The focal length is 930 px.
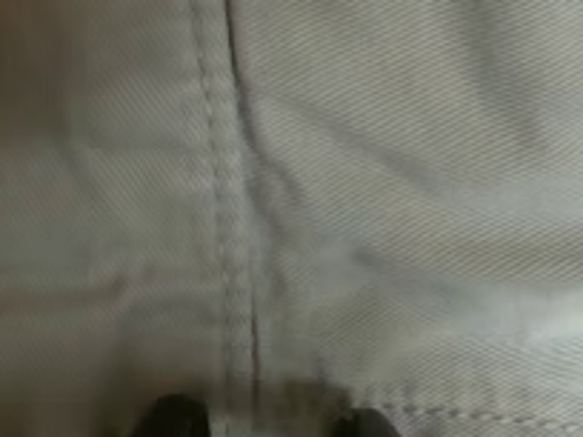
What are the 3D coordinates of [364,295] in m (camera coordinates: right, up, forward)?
(0.007, -0.008, 0.096)

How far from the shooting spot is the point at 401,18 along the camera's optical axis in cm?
8.8

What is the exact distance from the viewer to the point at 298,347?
0.097m

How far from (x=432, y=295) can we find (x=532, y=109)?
21 millimetres

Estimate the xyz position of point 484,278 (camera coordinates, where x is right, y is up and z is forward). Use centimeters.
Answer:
(2.0, -0.6, 9.6)

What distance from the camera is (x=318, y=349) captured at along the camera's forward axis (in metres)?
0.097

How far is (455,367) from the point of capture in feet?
0.324

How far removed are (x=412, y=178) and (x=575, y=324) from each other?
0.97 inches

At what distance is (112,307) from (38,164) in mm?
16

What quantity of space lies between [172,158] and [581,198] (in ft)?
0.135

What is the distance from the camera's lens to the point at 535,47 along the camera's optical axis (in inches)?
3.51

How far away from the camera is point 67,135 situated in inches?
3.47

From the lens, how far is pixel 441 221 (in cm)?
9.3

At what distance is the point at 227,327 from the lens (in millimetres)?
95

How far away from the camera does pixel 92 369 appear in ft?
0.314

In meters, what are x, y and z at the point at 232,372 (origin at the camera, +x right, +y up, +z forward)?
(-0.006, -0.016, 0.097)
